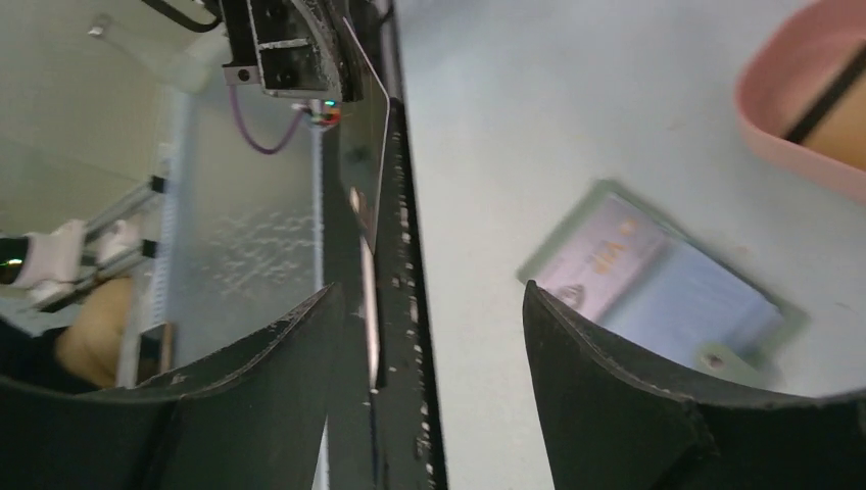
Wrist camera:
1. Measured horizontally, which side edge of the photo is a longer distance from the pale VIP card at column 618, row 242: left or right?
left
2. Should a stitched panorama frame go on the left or right edge to reveal more space on the pale VIP card at column 618, row 242's side of the gripper?
right
